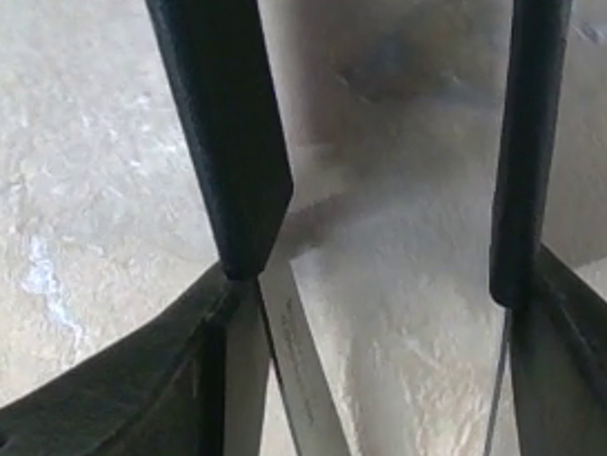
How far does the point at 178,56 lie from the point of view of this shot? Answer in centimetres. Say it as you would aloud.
Eleven centimetres
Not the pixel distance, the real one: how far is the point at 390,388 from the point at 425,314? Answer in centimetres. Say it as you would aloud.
Two centimetres
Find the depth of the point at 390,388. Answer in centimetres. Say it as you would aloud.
Seventeen centimetres
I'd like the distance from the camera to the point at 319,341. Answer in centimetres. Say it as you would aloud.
Seventeen centimetres
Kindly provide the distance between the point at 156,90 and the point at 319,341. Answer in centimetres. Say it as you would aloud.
Five centimetres
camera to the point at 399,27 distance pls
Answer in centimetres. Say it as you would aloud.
Thirteen centimetres
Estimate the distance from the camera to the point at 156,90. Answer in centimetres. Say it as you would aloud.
Fourteen centimetres
